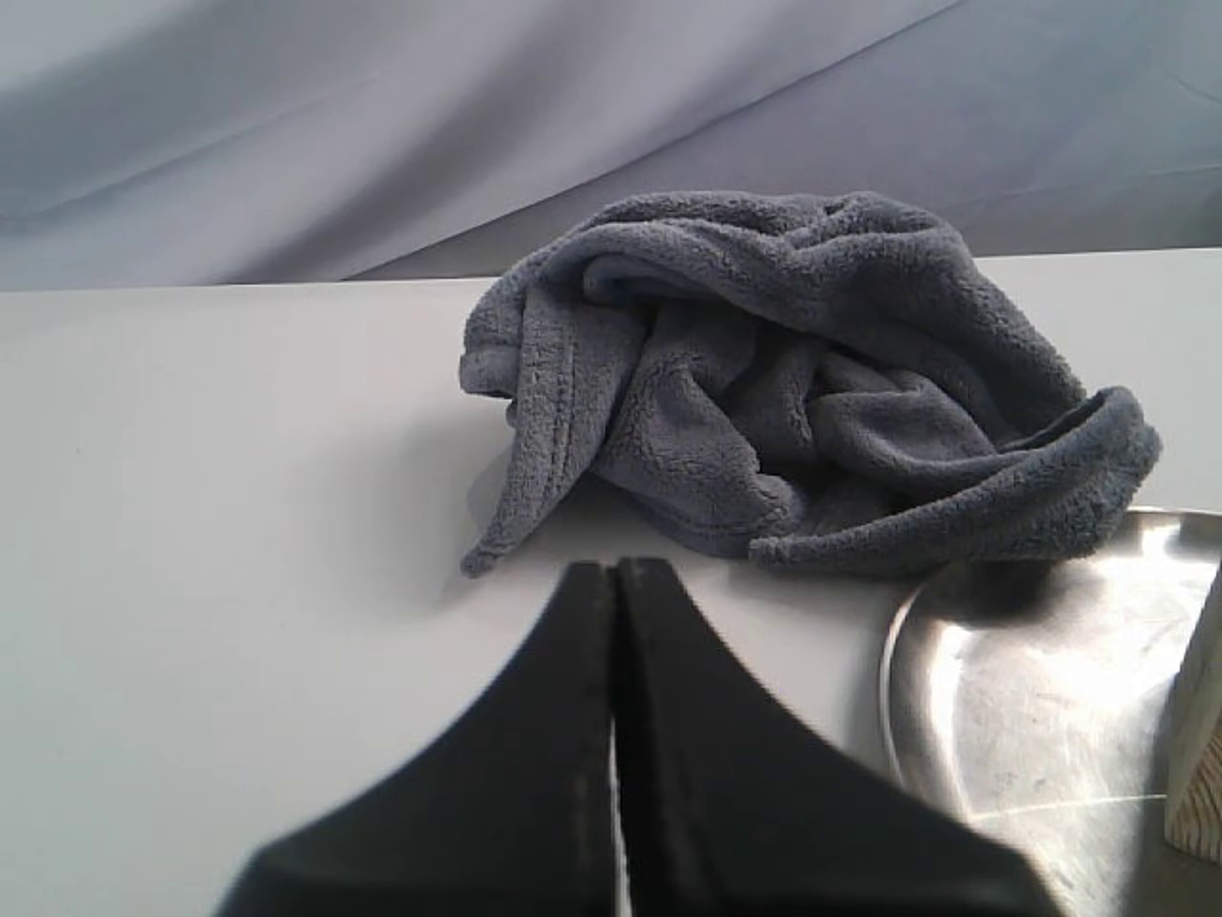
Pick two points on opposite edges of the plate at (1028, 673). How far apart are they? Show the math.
Physical size ≈ 9.7 cm
Edges: (883, 713), (1165, 713)
Size in the image = 1165 - 883 = 282 px
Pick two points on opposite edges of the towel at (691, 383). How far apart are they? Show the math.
Physical size ≈ 28.9 cm
Edges: (461, 383), (1079, 383)
Size in the image = 1079 - 461 = 618 px
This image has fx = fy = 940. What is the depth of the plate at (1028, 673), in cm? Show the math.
Depth = focal length · physical size / size in the image = 940 · 9.7 / 282 = 32.3 cm
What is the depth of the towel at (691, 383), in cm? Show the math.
Depth = focal length · physical size / size in the image = 940 · 28.9 / 618 = 44.0 cm
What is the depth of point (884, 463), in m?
0.404
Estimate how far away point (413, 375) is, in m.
0.575
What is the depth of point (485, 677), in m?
0.362
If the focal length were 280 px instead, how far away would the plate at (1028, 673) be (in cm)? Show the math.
Depth = focal length · physical size / size in the image = 280 · 9.7 / 282 = 9.6 cm
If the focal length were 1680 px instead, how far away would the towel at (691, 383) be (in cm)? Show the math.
Depth = focal length · physical size / size in the image = 1680 · 28.9 / 618 = 78.6 cm
